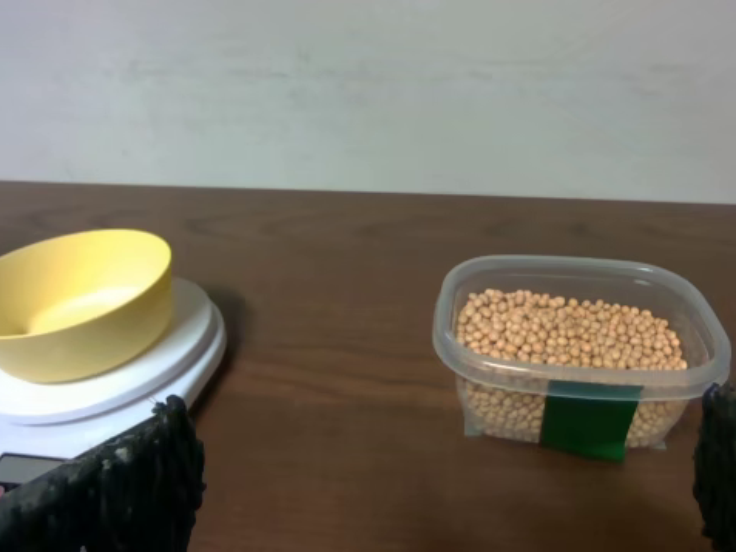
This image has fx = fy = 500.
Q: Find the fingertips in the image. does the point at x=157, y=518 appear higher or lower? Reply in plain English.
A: The point at x=157, y=518 is lower in the image.
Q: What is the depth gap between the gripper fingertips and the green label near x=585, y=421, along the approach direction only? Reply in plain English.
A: Counting only the direction the gripper points, the green label near x=585, y=421 is ahead of the jaw tips by 141mm.
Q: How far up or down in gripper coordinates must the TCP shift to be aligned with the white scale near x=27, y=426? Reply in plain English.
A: The up/down offset of the white scale near x=27, y=426 from the tool axis, in the gripper's frame, is 127mm down.
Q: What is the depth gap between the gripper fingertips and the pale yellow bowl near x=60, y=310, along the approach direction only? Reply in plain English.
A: Counting only the direction the gripper points, the pale yellow bowl near x=60, y=310 is ahead of the jaw tips by 220mm.
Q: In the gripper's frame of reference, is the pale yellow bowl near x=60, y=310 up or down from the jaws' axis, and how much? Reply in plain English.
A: The up/down offset of the pale yellow bowl near x=60, y=310 from the tool axis, in gripper coordinates, is 92mm down.
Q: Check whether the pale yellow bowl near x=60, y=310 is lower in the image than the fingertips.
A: No.
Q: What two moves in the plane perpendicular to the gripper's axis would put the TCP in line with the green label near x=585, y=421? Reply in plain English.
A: In the gripper frame, pointing the fingers straight at the green label near x=585, y=421 calls for a shift of 79mm right and 114mm down.
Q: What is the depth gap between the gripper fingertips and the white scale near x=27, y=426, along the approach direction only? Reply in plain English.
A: Counting only the direction the gripper points, the white scale near x=27, y=426 is ahead of the jaw tips by 148mm.
